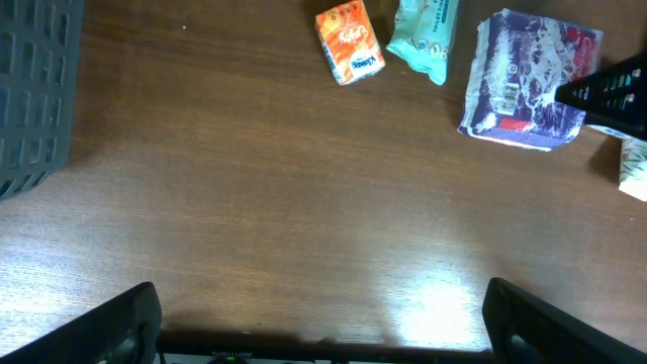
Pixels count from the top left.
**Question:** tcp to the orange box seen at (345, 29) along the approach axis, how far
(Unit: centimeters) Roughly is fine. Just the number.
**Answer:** 31

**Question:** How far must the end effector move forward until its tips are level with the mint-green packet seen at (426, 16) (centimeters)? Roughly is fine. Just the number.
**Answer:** 31

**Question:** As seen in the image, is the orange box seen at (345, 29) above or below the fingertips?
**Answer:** above

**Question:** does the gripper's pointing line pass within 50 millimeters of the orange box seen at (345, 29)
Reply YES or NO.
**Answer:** NO

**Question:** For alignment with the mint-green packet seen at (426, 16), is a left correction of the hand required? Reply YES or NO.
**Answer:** NO

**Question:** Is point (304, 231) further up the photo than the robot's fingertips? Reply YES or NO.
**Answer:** YES

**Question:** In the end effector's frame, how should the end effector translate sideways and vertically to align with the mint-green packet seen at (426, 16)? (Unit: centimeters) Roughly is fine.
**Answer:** 10 to the right, 8 up

